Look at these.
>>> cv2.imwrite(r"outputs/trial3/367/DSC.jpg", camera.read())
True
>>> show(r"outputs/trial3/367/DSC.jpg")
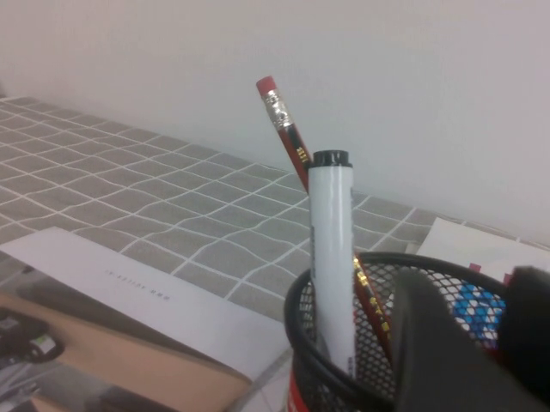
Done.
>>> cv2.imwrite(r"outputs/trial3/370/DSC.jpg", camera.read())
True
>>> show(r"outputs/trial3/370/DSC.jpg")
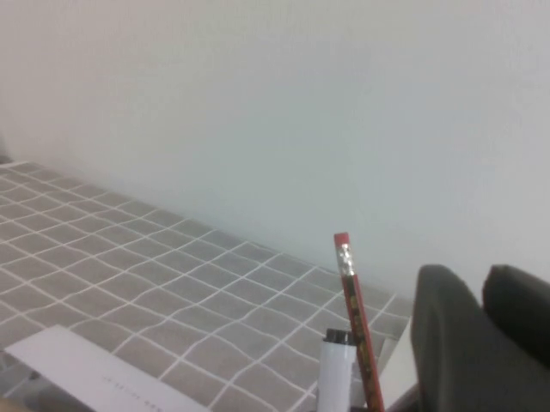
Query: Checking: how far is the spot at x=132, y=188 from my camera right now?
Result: It's roughly 74.6 cm from the lens.
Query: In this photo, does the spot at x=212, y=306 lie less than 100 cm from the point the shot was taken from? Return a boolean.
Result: true
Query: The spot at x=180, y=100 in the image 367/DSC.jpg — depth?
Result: Around 65.4 cm.
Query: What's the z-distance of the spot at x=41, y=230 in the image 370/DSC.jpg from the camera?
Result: Its depth is about 61.7 cm.
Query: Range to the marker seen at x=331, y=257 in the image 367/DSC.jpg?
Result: 17.0 cm.
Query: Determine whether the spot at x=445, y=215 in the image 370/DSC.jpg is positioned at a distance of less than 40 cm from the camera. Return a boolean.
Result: false
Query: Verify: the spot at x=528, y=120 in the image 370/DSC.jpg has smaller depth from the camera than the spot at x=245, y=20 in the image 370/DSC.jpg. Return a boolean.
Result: true
